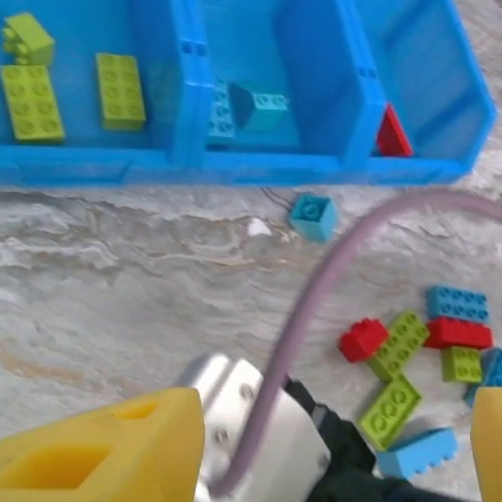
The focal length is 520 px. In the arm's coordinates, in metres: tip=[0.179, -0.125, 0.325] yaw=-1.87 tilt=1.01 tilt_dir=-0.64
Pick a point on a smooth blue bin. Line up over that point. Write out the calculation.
Smooth blue bin: pixel (71, 167)
Spot straight below the gripper: (110, 468)
Gap right in the picture ~ -0.068 m
Gap up in the picture ~ 0.185 m
Picture right, in the arm's axes = (cos(yaw), sin(yaw)) = (cos(-1.87), sin(-1.87)) = (-0.295, -0.956)
Picture up, in the arm's axes = (-sin(yaw), cos(yaw)) = (0.956, -0.295)
Move = gap right * picture right + gap up * picture up = -0.068 * (-0.295, -0.956) + 0.185 * (0.956, -0.295) = (0.197, 0.010) m
Target = tip + move = (0.179, -0.125) + (0.197, 0.010) = (0.376, -0.115) m
Length of the move = sqrt(0.197**2 + 0.010**2) = 0.197 m
Lined up before moving (within 0.02 m)? 0.197 >= 0.02, so no
